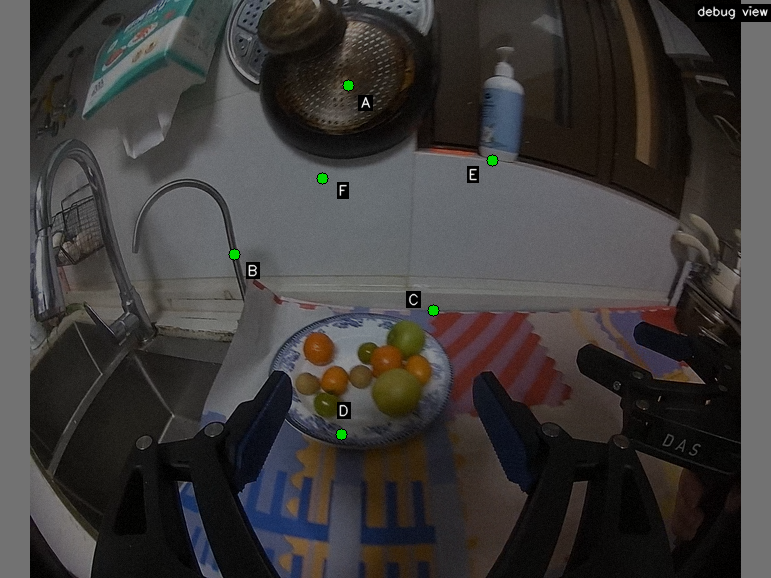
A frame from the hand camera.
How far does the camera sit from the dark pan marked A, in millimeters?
235 millimeters

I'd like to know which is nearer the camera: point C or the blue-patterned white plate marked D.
the blue-patterned white plate marked D

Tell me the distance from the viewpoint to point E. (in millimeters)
321 millimeters

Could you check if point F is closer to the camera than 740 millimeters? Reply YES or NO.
YES

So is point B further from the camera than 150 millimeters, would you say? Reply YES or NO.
YES

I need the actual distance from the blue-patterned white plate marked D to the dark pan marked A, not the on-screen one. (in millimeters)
371 millimeters

